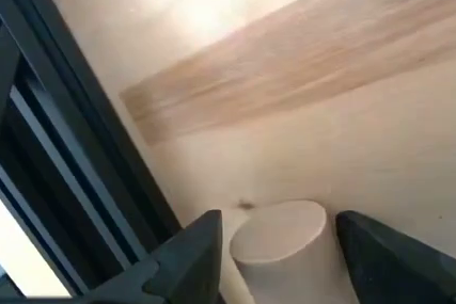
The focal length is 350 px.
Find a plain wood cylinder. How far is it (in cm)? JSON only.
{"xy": [284, 249], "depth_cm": 9.3}
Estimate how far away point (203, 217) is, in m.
0.10
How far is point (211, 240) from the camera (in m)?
0.08
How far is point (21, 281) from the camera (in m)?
0.24
